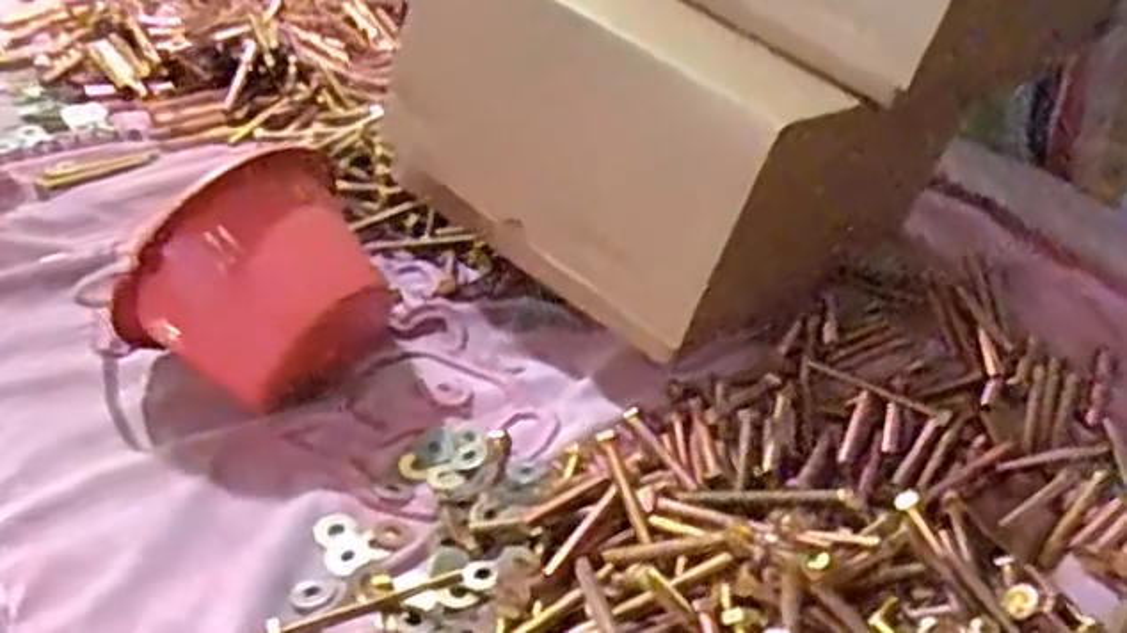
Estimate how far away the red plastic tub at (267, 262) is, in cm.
70.9
